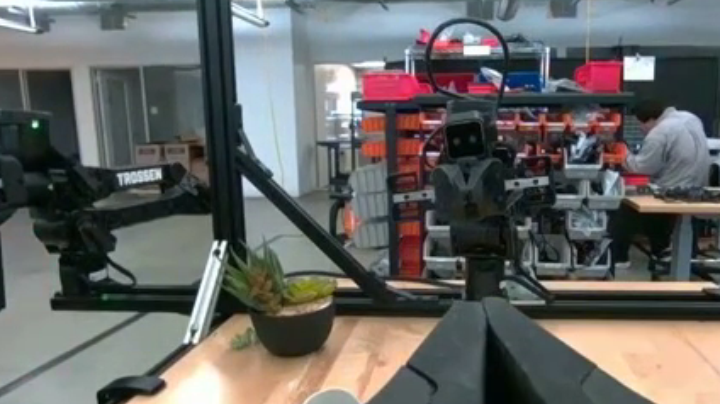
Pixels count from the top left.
pixel (532, 133) distance to camera: 7.5 feet
camera range to pixel (369, 121): 9.1 feet
pixel (214, 223) z-depth: 2.6 feet
sensor-to-pixel (449, 5) distance: 16.4 feet
distance camera to pixel (121, 343): 9.4 feet
pixel (530, 17) distance to camera: 15.1 feet
